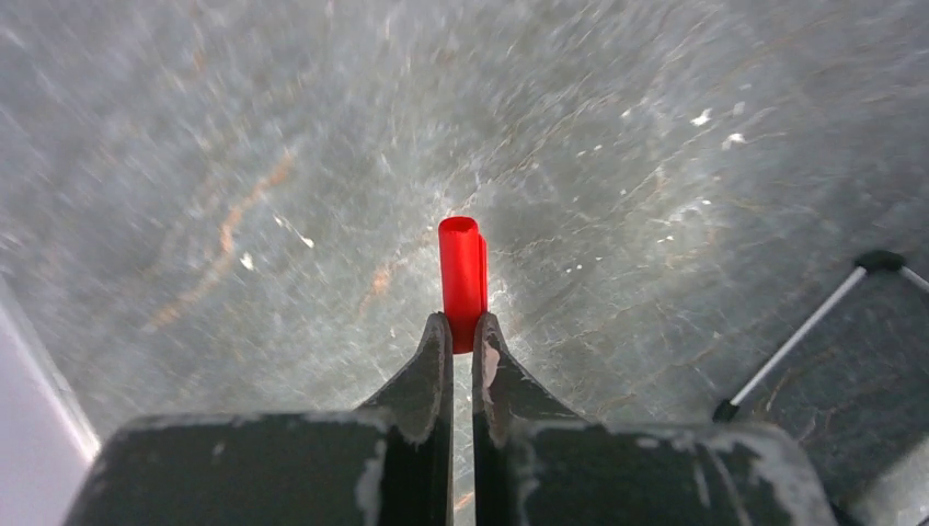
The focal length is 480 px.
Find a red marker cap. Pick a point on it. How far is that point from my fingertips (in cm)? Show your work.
Where the fingertips would meet: at (465, 324), depth ≈ 14.9 cm
Red marker cap: at (462, 246), depth ≈ 12.7 cm
Forward = object depth − fingertip depth = 12.7 − 14.9 = -2.2 cm
Right of the fingertips ≈ 0.0 cm
Down from the fingertips ≈ -2.4 cm
Distance = √(forward² + right² + down²) = √((-2.2)² + 0.0² + (-2.4)²) = 3.3 cm
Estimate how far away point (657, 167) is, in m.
0.298
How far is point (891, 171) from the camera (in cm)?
28.8
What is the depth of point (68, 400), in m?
0.365
